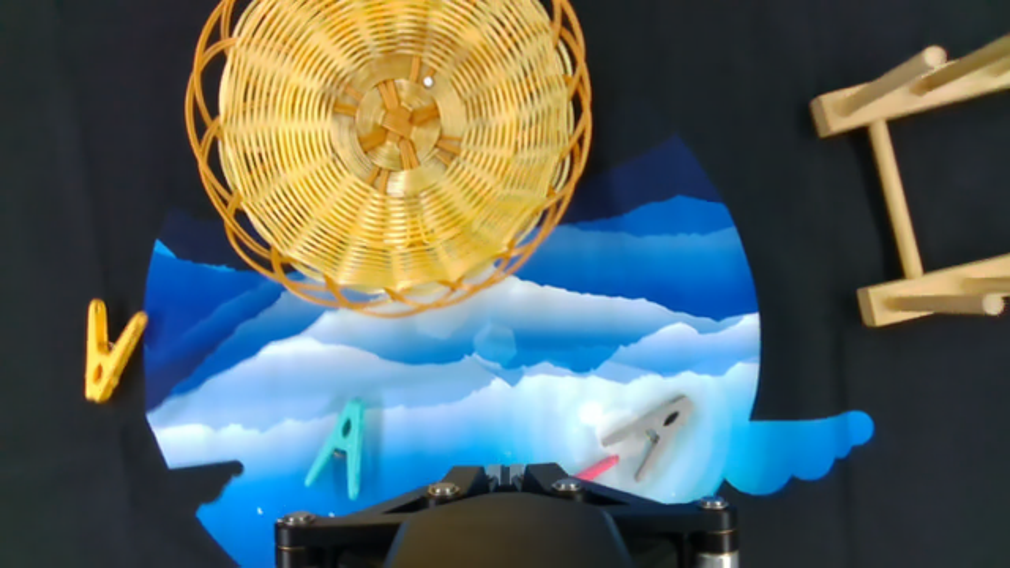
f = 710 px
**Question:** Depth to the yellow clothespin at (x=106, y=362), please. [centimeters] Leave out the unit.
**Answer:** 41.5

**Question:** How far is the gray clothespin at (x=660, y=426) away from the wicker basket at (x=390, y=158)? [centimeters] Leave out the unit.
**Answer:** 21.8

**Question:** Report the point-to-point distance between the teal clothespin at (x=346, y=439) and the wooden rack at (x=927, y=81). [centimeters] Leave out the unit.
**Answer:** 37.9

